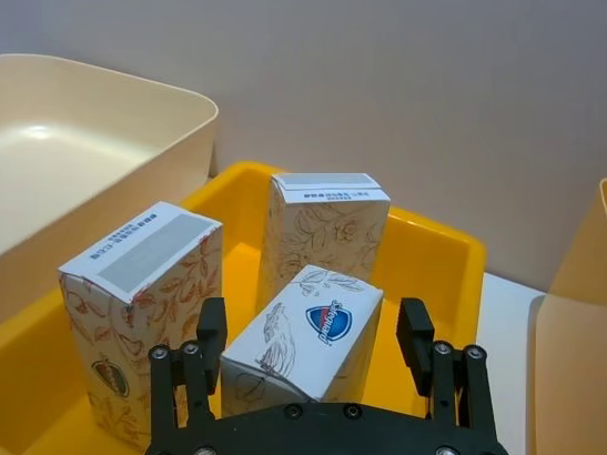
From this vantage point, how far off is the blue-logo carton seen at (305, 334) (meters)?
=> About 0.145 m.
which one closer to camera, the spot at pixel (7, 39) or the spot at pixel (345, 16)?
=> The spot at pixel (345, 16).
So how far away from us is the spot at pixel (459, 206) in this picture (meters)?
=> About 0.371 m.
